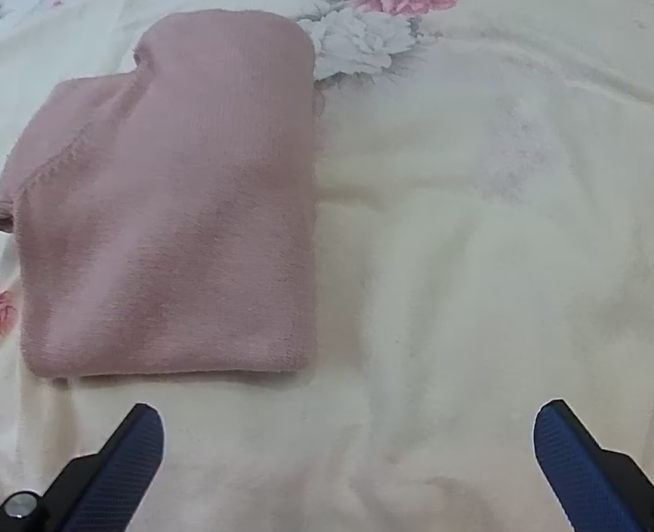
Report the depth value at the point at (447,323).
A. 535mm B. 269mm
B
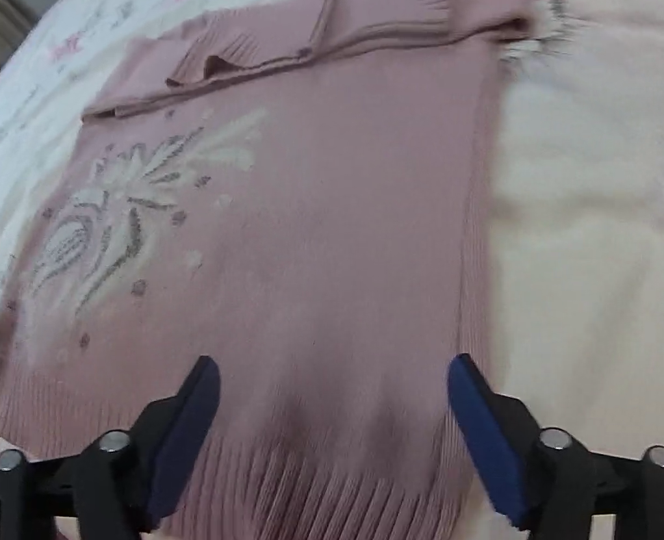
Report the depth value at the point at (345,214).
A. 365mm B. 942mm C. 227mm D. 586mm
C
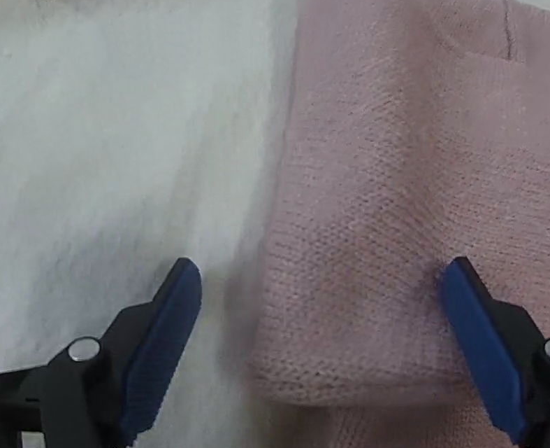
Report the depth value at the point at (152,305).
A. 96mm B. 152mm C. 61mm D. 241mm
A
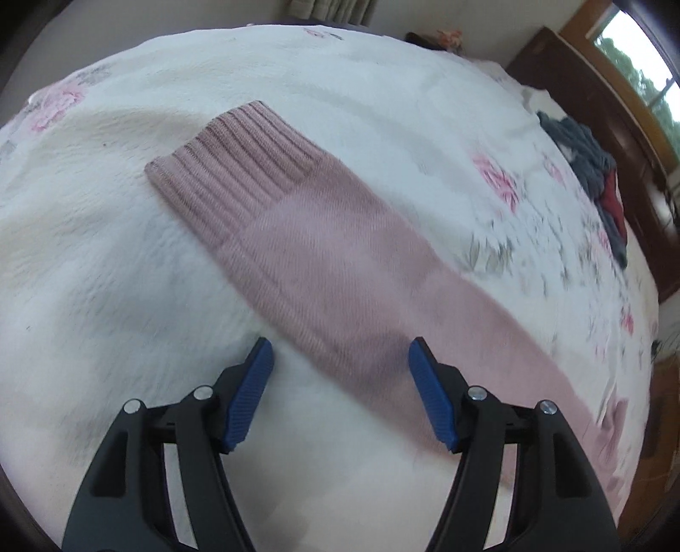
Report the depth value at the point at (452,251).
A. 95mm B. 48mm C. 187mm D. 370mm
C
